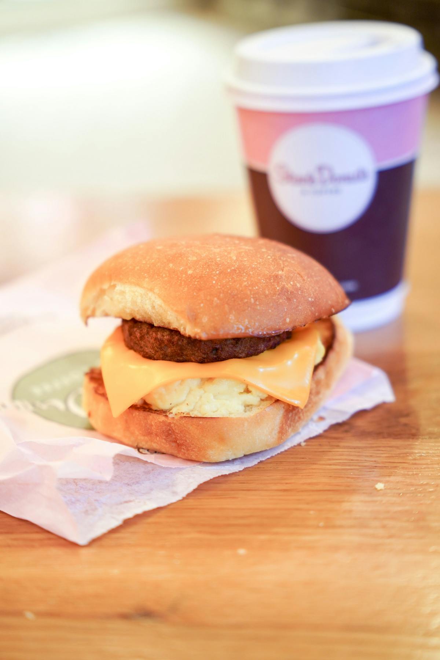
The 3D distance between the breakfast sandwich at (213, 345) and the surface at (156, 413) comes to 3.6 cm.
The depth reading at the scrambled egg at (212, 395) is 43.3 cm.
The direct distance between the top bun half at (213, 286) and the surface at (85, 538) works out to 10.5 cm.
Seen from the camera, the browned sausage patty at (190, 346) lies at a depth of 43.3 cm.
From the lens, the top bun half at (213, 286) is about 42.3 cm away.
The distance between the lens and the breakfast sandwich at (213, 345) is 43.0 cm.
